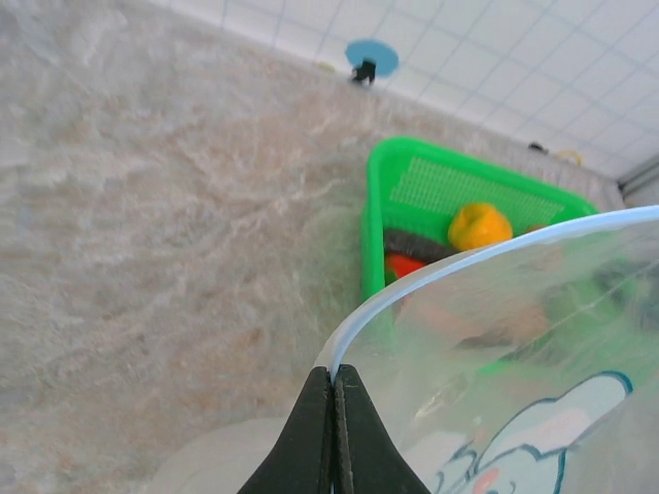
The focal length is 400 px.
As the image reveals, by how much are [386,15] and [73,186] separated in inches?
18.82

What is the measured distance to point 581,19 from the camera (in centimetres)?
58.0

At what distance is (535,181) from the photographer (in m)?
0.526

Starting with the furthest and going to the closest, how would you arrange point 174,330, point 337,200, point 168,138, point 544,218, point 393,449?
1. point 544,218
2. point 337,200
3. point 168,138
4. point 174,330
5. point 393,449

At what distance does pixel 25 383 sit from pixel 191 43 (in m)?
0.454

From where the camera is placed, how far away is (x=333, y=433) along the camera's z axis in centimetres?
7.6

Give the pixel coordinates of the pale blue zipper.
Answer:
(463, 262)

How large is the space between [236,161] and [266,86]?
0.482 feet

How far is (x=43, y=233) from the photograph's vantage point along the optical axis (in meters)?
0.364

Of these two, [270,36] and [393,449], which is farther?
[270,36]

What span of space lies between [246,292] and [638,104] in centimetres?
75.4

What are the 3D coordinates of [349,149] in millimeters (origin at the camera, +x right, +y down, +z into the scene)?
(30, -139, 566)

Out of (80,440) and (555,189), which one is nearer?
(80,440)

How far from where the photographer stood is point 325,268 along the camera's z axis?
18.14 inches

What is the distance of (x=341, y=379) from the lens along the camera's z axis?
84 mm

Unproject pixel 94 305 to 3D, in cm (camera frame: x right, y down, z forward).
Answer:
(-20.6, 4.9, 35.2)

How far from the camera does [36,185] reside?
1.249 ft

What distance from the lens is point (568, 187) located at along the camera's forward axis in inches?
29.23
